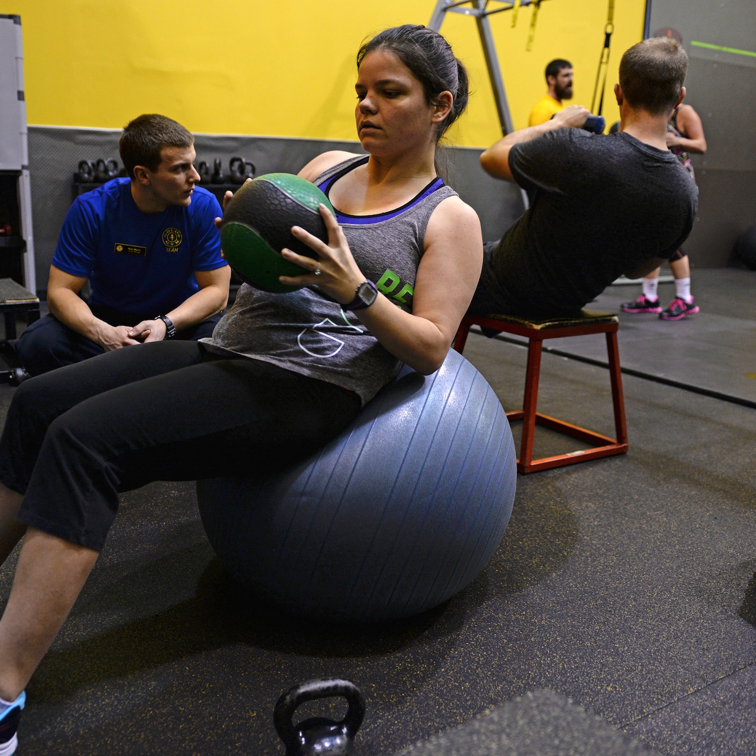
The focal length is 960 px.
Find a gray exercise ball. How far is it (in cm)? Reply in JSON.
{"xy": [378, 505], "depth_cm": 185.5}
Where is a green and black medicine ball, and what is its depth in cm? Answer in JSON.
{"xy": [271, 227], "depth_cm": 170.4}
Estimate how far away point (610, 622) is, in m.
2.099
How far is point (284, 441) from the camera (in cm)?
181.4
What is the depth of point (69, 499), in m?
1.636
